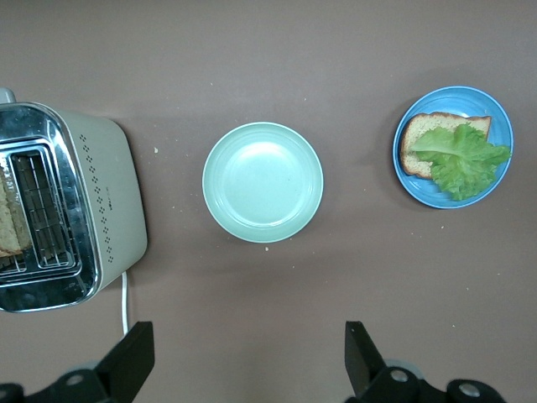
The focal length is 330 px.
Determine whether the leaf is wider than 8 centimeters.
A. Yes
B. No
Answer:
A.
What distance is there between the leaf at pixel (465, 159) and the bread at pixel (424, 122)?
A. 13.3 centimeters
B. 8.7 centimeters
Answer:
B.
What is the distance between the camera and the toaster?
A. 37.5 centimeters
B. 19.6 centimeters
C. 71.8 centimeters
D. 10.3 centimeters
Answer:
A.
